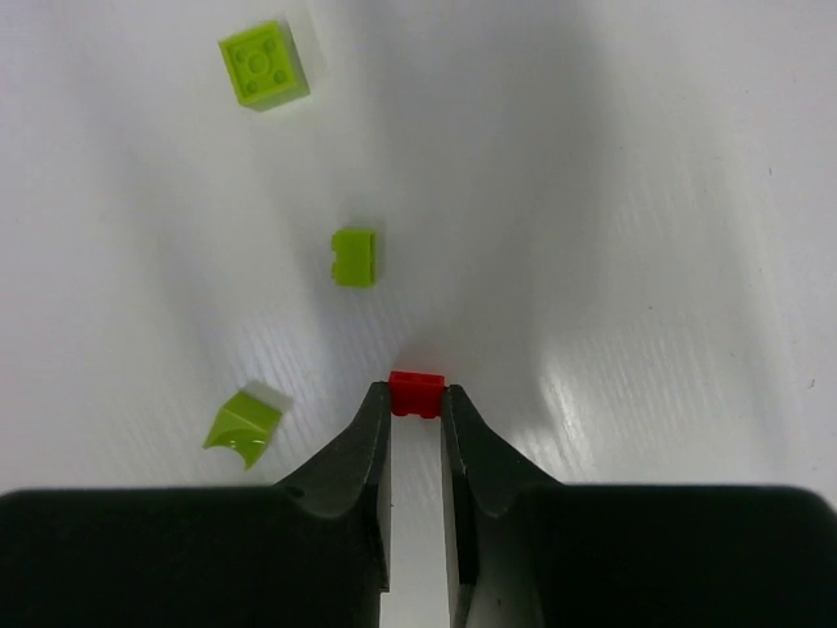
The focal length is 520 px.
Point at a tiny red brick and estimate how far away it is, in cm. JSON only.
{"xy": [419, 393], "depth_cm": 14.9}
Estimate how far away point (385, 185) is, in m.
0.144
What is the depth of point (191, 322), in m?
0.159
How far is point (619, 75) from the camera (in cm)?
13.2
